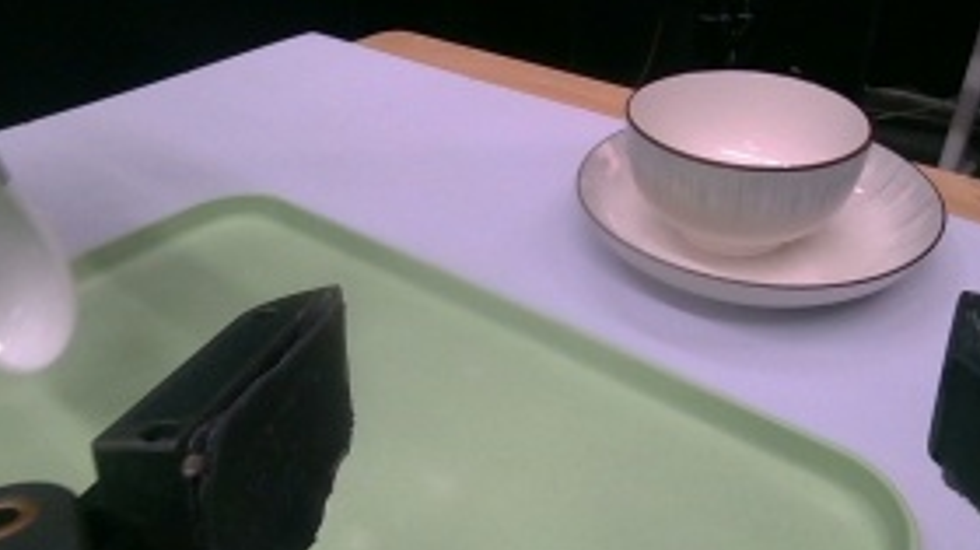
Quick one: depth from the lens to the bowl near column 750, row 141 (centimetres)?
About 39.8 centimetres.
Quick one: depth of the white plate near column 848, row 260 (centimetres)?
About 36.6 centimetres.
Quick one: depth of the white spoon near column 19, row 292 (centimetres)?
About 25.9 centimetres.
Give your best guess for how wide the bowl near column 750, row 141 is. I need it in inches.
About 4.0 inches.
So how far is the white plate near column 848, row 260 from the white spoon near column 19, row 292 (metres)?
About 0.342 metres.
